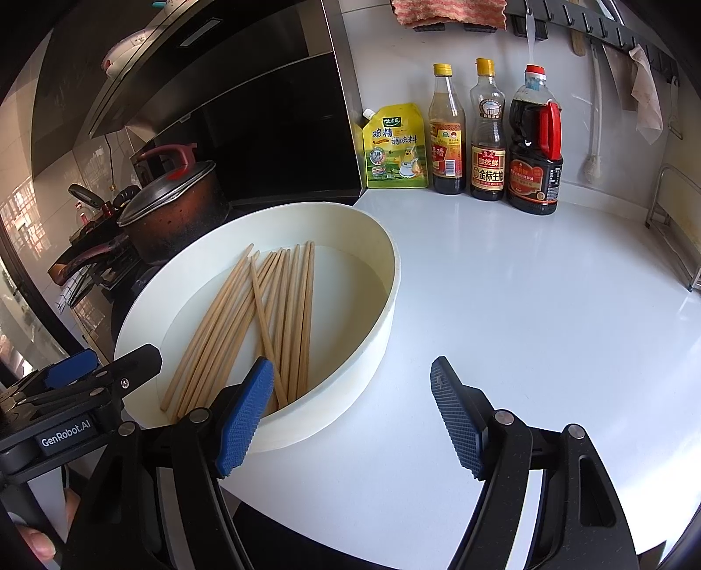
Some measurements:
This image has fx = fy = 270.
Q: what's the real distance the spot at pixel (478, 277) to the spot at pixel (256, 242)
Measure in cm. Number only.
A: 28.4
Q: Report the depth value at the spot at pixel (158, 122). Measure in cm. Number only.
A: 51.2
Q: How far is the spot at pixel (285, 198) to the spot at pixel (158, 122)? Measure in cm. Number only.
A: 52.4
Q: I'd like to know how much farther the spot at pixel (478, 277) is than the spot at pixel (316, 500) from where the camera is. Measure in cm. Number only.
A: 13.3
Q: Guess how far the spot at pixel (395, 511) is from the lens. Measure in cm. Number only.
A: 13.7
